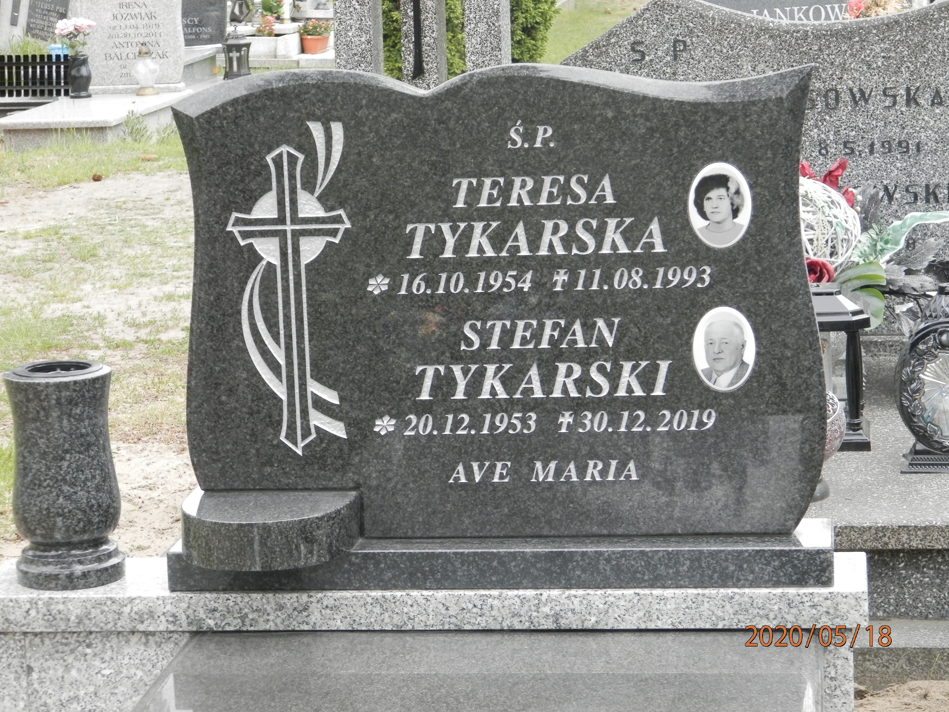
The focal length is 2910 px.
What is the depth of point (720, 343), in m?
4.09
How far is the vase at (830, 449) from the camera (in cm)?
529.8
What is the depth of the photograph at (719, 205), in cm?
405.3
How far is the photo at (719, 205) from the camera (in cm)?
405.3
